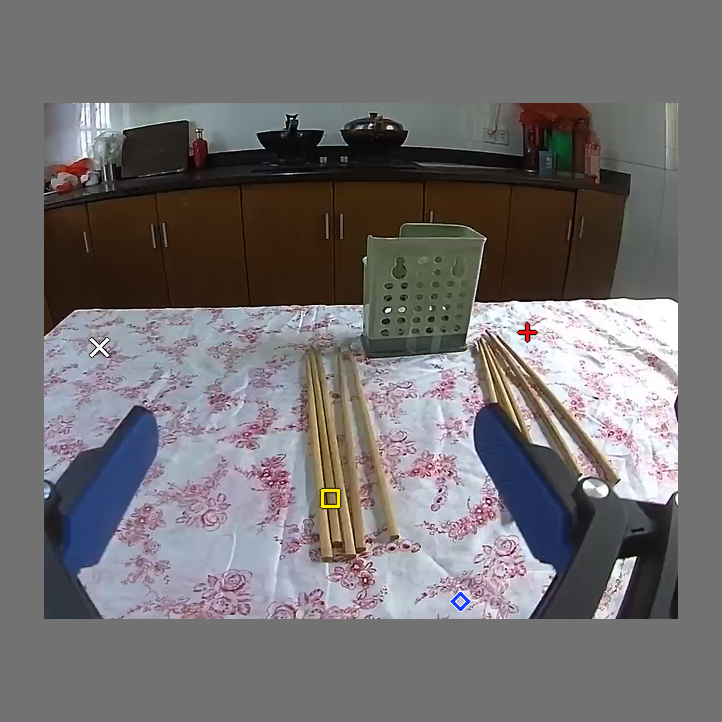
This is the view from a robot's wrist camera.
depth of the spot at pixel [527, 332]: 51 cm.
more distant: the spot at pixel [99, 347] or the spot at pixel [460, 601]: The spot at pixel [99, 347].
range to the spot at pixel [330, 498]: 27 cm.
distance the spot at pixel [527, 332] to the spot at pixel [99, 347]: 59 cm.
